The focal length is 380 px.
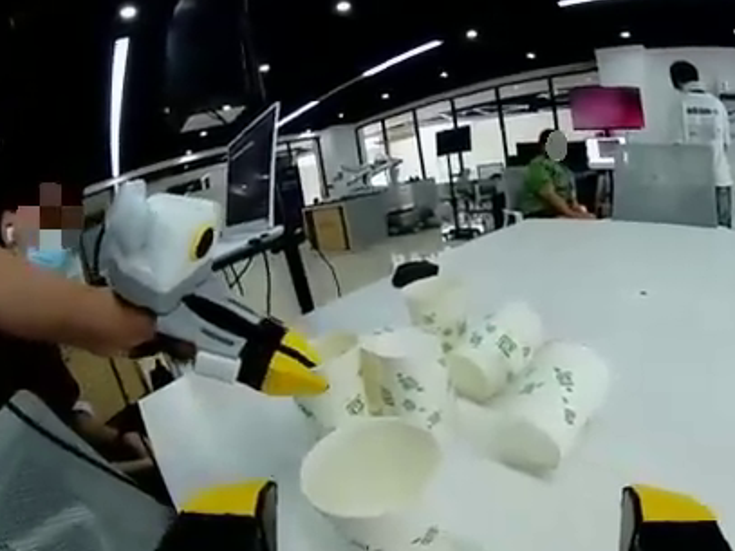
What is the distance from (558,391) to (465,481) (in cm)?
9.5

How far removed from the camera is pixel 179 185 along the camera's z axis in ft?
17.989

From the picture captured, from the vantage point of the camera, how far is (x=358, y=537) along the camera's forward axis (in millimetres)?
149

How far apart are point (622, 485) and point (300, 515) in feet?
0.761

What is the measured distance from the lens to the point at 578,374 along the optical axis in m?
0.232

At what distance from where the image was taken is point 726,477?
0.462ft

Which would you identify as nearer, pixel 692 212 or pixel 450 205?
pixel 692 212

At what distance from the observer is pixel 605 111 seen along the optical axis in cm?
234.9

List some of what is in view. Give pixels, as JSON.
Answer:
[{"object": "upright cup", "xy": [374, 494]}]

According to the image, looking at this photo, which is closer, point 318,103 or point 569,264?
point 569,264

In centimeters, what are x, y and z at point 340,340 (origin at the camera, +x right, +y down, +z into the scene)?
(-2.4, 5.6, 32.8)

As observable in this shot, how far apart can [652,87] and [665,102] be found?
24.7cm

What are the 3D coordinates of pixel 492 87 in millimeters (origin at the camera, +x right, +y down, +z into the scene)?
(1744, -2909, 5067)

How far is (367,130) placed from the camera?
5652mm

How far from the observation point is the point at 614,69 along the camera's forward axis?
11.970 ft

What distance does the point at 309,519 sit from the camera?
0.771 ft

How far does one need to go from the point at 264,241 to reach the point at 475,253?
1.580 ft

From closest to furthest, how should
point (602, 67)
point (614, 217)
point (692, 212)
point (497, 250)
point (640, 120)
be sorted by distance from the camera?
point (497, 250)
point (692, 212)
point (614, 217)
point (640, 120)
point (602, 67)
